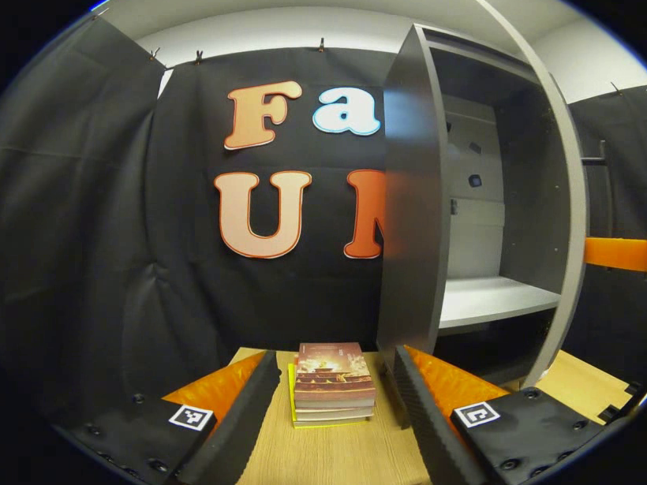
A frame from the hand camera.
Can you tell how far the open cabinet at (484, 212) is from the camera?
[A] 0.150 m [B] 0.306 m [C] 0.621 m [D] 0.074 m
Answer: C
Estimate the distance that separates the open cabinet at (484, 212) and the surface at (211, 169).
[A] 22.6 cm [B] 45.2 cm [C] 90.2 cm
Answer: C
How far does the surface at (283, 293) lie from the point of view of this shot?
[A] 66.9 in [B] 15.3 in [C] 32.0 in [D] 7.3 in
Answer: C
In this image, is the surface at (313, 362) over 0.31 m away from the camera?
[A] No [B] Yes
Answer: B
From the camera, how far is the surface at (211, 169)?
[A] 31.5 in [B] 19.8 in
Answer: A
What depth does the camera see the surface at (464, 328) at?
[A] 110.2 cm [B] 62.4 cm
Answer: B
